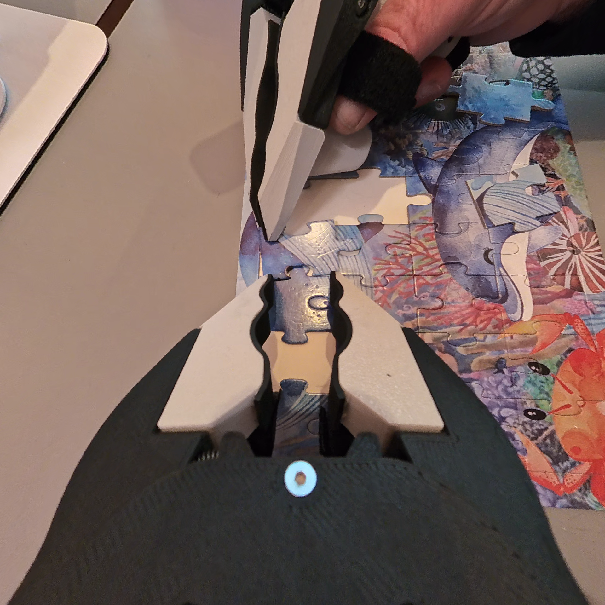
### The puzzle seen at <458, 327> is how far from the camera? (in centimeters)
14.4

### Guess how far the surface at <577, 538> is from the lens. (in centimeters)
11.9

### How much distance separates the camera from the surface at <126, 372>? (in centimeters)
15.0

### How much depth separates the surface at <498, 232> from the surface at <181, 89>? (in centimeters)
4.1

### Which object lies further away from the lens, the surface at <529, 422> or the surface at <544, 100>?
surface at <544, 100>

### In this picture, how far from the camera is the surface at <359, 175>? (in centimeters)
17.0

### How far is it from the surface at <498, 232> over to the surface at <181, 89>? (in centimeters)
24.9

